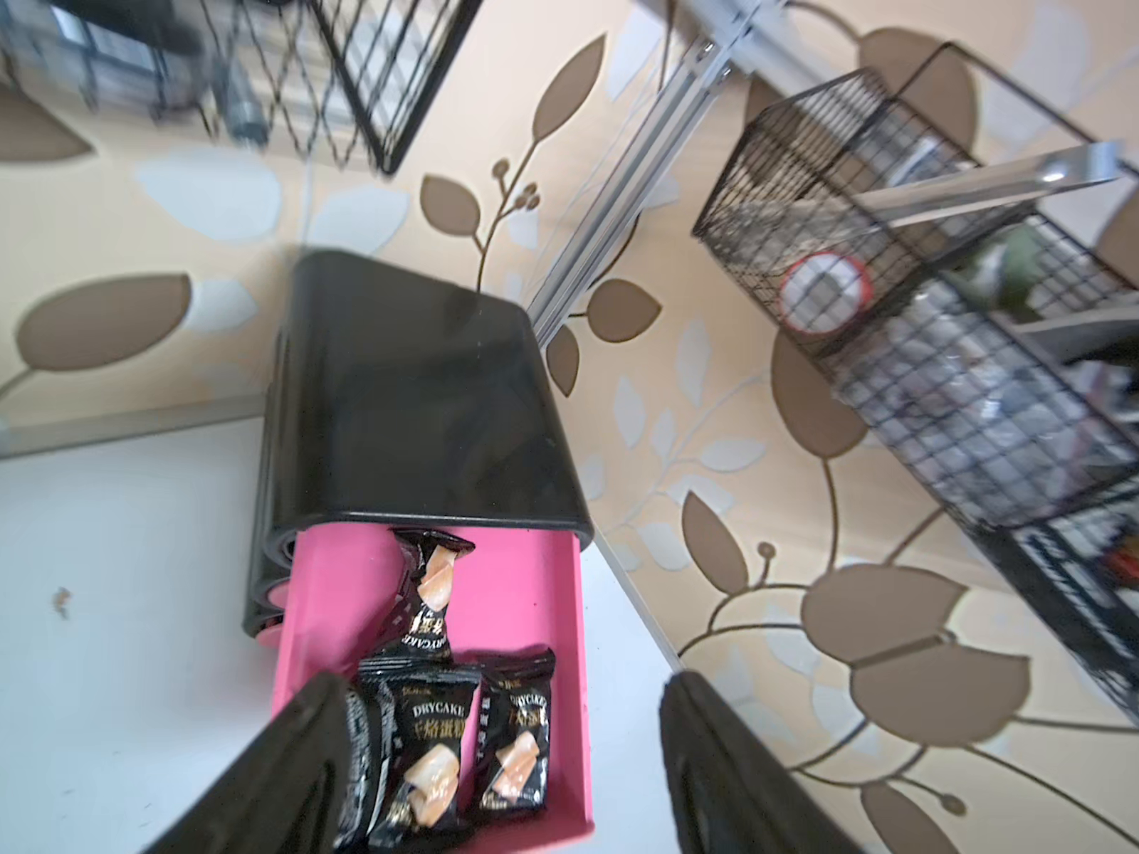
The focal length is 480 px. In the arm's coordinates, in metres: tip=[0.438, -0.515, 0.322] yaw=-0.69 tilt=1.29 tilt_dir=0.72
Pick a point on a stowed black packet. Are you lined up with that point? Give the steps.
Stowed black packet: at (413, 635)
Where the gripper would land, going straight down: (263, 851)
Offset right in the image ≈ 0.027 m
Offset up in the image ≈ 0.070 m
Image right, in the arm's axes = (cos(yaw), sin(yaw)) = (cos(-0.69), sin(-0.69)) = (0.771, -0.637)
Image up, in the arm's axes = (-sin(yaw), cos(yaw)) = (0.637, 0.771)
Move = offset right × image right + offset up × image up = 0.027 × (0.771, -0.637) + 0.070 × (0.637, 0.771) = (0.065, 0.037) m
Goal = tip + move = (0.438, -0.515) + (0.065, 0.037) = (0.503, -0.478) m
Length of the move = √(0.065² + 0.037²) = 0.075 m
Lined up (within 0.02 m)? 0.075 ≥ 0.02, so no
